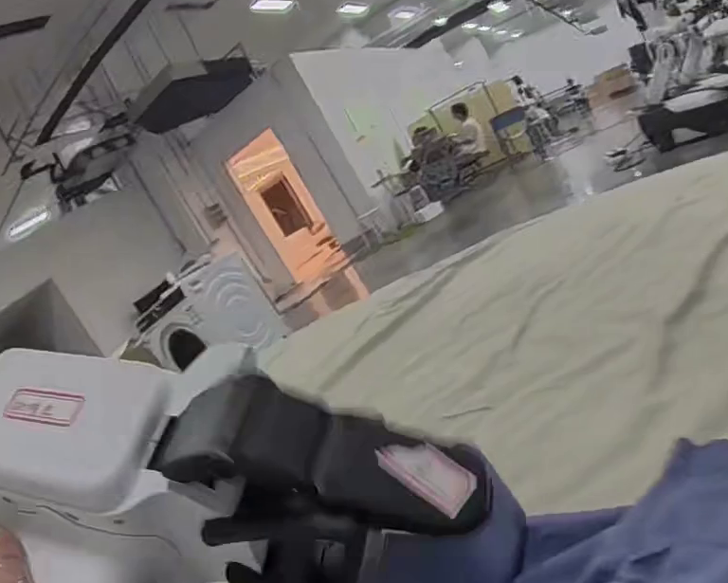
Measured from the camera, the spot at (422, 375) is 60.5 cm away.
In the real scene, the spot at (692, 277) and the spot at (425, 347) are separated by 35.1 cm, point to point.
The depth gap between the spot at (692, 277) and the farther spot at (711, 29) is 253.8 cm.
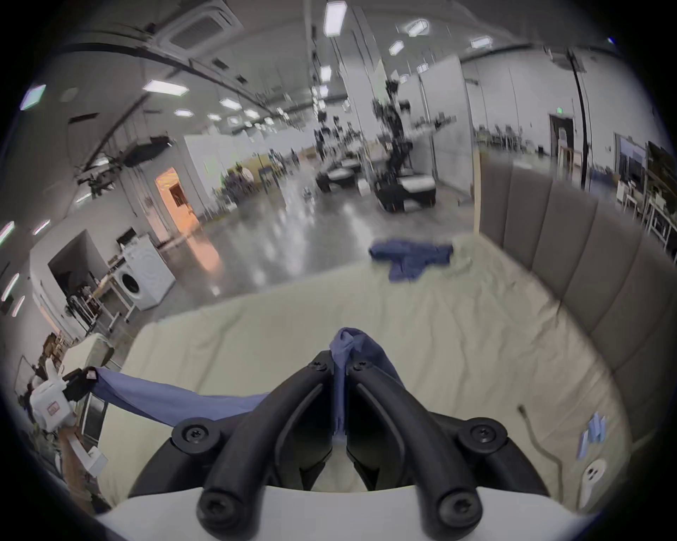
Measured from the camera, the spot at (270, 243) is 247.4 cm away.
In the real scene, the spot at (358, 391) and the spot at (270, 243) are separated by 258.8 cm, point to point.
